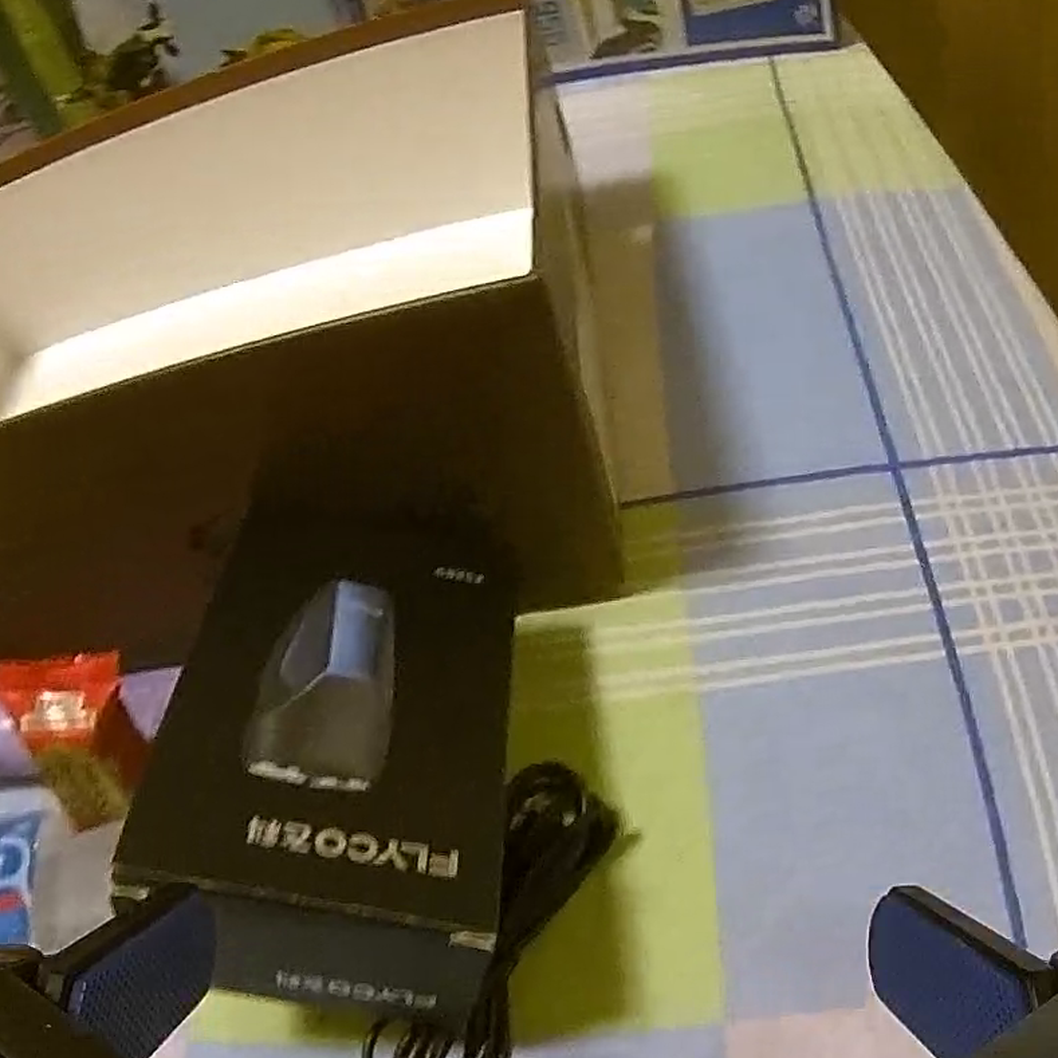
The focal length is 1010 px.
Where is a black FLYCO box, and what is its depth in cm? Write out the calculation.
Location: (325, 769)
Edge pixels: (156, 738), (501, 783)
Apparent size = √((501 − 156)² + (783 − 738)²) = 348 px
Real size ≈ 7.8 cm
Depth = focal length × real size ÷ apparent size = 1010 × 7.8 ÷ 348 = 22.6 cm
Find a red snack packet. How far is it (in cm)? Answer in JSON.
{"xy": [78, 732], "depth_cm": 26.6}
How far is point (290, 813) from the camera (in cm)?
20.0
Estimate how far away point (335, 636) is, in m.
0.241
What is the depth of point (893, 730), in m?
0.262
